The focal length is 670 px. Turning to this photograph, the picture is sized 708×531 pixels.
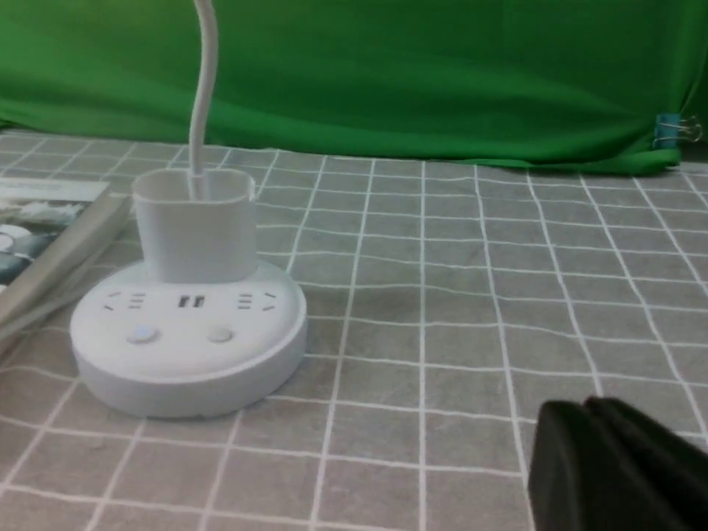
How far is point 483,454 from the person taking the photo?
1.114 feet

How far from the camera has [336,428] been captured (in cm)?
35.1

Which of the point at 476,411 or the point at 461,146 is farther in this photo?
the point at 461,146

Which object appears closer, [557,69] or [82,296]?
[82,296]

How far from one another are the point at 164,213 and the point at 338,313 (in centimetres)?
13.1

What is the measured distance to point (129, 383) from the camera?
338mm

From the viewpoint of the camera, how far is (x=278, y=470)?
32.4cm

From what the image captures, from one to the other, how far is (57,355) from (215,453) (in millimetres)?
124

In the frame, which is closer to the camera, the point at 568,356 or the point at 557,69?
the point at 568,356

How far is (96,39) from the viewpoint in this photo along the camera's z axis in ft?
2.163

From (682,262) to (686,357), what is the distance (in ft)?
0.408

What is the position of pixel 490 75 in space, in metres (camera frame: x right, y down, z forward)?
(0.128, -0.179, 0.639)

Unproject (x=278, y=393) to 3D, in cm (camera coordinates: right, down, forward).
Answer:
(-4.2, 7.2, 37.1)

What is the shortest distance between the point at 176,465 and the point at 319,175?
367 millimetres

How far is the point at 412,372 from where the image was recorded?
0.392 m

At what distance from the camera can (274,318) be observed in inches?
14.98

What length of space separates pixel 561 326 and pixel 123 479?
0.921 feet

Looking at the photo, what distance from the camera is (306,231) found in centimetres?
53.7

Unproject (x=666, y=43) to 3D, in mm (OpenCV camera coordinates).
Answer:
(277, -196, 607)

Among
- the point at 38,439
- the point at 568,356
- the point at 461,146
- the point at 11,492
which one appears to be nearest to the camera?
the point at 11,492

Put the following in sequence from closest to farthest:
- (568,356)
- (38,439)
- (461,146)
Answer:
(38,439), (568,356), (461,146)

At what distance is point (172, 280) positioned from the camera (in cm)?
40.5

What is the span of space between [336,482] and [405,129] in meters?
0.435
